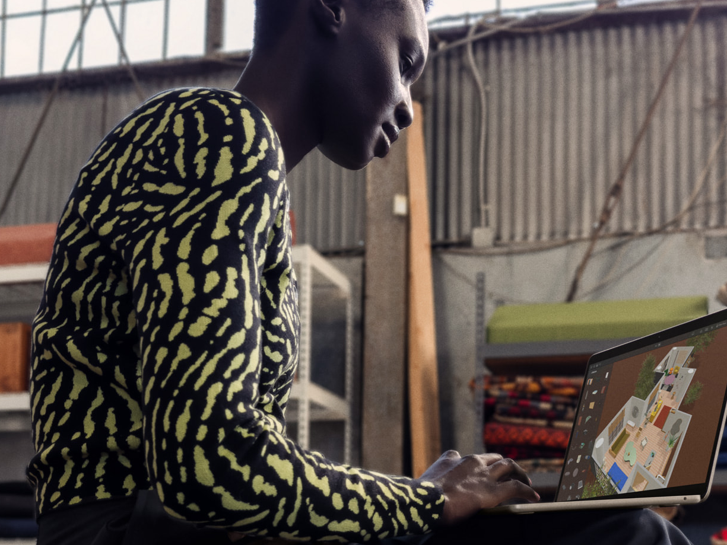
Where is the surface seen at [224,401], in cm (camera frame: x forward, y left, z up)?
(69, 9, -8)

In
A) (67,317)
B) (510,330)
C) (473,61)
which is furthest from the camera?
(473,61)

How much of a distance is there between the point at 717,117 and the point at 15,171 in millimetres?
2654

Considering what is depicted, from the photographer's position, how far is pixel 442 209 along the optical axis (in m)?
3.83

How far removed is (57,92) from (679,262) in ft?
8.19

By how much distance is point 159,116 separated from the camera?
81cm

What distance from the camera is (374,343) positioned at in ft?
11.9

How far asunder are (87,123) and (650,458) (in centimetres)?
378

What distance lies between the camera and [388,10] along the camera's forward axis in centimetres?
92

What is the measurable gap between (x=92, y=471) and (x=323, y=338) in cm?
305

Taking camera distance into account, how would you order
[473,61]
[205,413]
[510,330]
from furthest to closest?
[473,61] > [510,330] > [205,413]

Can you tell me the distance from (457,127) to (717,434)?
320 cm

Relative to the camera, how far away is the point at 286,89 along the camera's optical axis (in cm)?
92

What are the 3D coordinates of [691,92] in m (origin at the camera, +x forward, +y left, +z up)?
(3.65, -1.11, 0.61)

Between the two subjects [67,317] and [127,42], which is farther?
[127,42]

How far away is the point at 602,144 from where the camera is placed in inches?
146

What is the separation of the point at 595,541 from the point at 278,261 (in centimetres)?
32

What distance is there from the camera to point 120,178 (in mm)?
806

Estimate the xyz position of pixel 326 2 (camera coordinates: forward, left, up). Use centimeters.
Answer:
(90, 3, 22)

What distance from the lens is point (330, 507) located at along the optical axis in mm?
737

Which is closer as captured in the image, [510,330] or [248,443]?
[248,443]

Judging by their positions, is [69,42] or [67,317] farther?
[69,42]

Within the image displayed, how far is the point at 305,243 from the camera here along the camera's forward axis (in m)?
3.88
